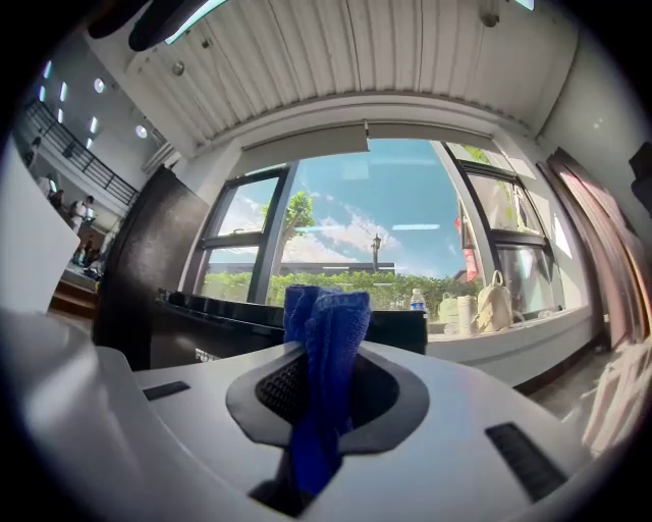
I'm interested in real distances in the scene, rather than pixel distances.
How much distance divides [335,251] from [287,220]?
1.800ft

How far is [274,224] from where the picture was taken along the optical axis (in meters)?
1.22

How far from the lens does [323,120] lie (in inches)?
59.03

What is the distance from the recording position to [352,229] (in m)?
1.25

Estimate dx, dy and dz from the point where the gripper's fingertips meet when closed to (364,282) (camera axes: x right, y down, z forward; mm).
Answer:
(255, 97, 993)

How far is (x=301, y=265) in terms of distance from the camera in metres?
1.17

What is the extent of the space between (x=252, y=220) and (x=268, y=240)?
415 millimetres

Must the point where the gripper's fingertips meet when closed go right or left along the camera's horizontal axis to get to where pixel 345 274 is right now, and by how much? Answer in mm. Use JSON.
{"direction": "right", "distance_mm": 123}

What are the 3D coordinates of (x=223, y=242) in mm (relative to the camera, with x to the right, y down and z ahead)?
(-1051, -199, 1334)

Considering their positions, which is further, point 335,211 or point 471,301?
point 335,211

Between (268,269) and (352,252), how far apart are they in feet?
2.19

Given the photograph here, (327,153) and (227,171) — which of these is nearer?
(327,153)

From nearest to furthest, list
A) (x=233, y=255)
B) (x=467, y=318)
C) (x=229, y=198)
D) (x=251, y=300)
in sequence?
(x=467, y=318)
(x=251, y=300)
(x=233, y=255)
(x=229, y=198)

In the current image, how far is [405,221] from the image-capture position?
4.021 feet

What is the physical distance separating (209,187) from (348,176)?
1.61 metres

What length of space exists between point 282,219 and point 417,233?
3.847ft

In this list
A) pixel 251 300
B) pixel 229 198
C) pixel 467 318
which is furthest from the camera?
pixel 229 198

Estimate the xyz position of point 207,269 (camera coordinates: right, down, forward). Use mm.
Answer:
(-1262, 75, 1333)

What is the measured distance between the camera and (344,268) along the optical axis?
3.743 feet

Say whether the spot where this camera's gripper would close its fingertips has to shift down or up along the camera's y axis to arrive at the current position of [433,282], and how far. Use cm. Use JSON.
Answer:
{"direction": "down", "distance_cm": 10.4}

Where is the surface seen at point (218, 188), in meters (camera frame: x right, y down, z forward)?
(-1.373, -0.913, 1.539)

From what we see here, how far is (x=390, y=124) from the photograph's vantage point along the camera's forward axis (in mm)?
1389

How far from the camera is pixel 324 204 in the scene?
1.36 meters

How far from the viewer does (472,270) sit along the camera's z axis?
3.239 ft

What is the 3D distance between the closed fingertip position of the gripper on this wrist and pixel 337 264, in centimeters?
105.2

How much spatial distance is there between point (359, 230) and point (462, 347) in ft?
3.37

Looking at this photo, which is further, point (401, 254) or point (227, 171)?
point (227, 171)
